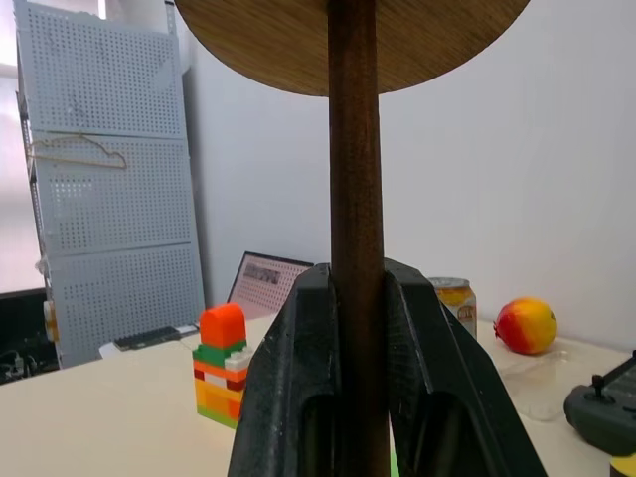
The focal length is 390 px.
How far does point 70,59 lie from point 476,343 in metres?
1.38

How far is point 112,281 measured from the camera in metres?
1.21

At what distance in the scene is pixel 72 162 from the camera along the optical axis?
1.13 m

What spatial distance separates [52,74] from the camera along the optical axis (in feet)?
3.57

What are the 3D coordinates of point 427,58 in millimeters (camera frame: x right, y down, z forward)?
(36, -57, 122)

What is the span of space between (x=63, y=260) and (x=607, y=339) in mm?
1278

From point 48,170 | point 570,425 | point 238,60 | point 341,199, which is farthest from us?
point 48,170

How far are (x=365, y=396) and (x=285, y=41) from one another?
0.10m

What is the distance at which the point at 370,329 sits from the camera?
8.1 centimetres

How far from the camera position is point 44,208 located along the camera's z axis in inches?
43.15

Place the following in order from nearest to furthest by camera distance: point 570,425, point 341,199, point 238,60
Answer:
point 341,199, point 238,60, point 570,425

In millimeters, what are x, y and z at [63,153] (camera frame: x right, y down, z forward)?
(-720, -245, 1115)

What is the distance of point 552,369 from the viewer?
0.45 meters

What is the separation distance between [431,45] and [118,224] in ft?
4.17

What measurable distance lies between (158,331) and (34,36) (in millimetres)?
874

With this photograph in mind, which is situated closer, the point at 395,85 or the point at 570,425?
the point at 395,85

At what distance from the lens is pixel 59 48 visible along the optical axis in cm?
109.2

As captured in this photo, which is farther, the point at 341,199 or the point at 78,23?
the point at 78,23

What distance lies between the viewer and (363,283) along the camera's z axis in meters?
0.08

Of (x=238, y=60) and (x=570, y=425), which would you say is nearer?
(x=238, y=60)

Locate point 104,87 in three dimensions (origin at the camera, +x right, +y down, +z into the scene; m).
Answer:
(-0.629, -0.456, 1.170)

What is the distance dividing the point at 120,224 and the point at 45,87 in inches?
16.81

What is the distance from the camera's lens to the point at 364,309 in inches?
3.23
